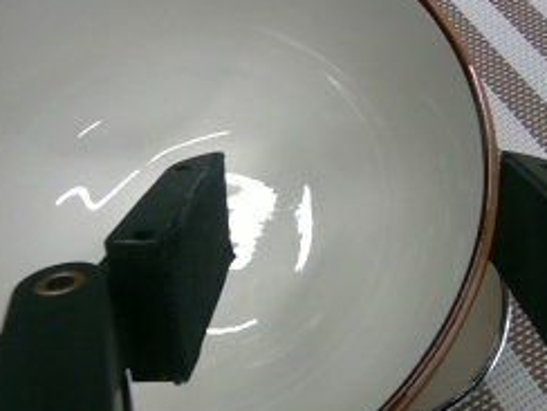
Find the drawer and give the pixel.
drawer not found
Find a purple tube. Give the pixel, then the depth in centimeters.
not found
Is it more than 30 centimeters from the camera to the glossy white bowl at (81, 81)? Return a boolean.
false
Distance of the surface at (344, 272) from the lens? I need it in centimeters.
12.8 centimeters
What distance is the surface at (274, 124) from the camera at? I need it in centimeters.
14.6 centimeters
